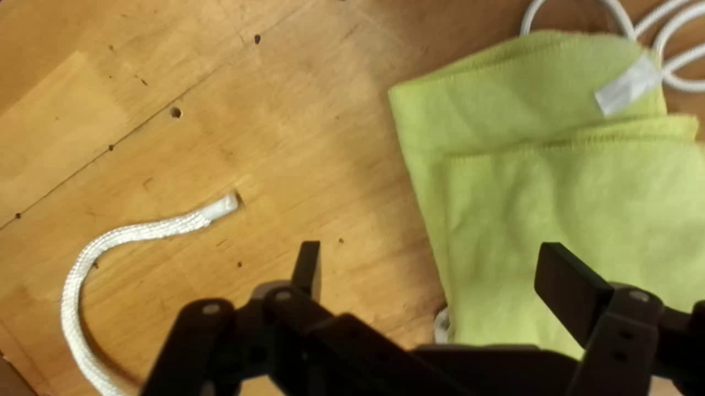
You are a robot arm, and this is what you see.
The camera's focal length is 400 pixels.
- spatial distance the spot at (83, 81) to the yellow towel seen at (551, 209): 373 millimeters
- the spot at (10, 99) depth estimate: 353 millimeters
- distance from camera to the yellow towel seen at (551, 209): 257 millimeters
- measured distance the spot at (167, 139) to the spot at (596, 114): 315 millimeters
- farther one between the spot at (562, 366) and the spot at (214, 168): the spot at (214, 168)
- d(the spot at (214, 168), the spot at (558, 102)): 258 millimeters
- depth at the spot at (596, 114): 249 millimeters
